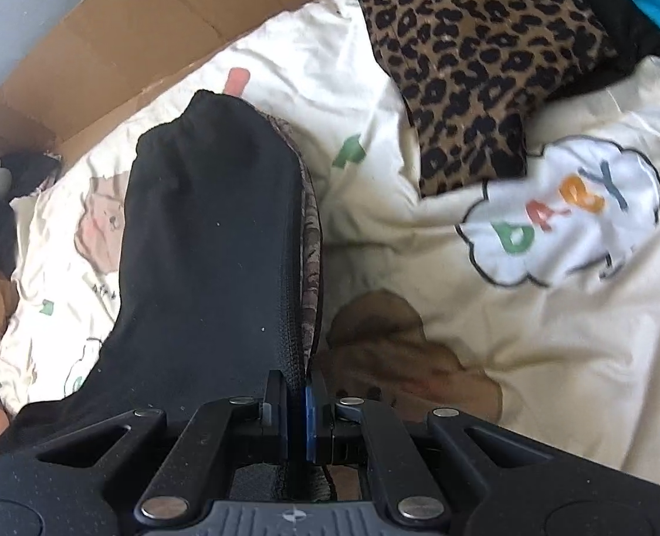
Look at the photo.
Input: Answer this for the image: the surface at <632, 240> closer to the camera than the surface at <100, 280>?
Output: yes
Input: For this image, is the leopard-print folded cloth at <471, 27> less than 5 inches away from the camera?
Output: no
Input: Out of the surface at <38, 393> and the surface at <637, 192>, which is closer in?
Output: surface at <637, 192>
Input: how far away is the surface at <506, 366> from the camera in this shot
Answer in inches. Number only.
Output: 11.0
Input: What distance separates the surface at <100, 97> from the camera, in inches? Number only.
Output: 28.2
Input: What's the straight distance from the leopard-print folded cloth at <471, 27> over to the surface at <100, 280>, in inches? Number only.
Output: 20.9
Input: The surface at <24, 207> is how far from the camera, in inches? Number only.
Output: 27.4
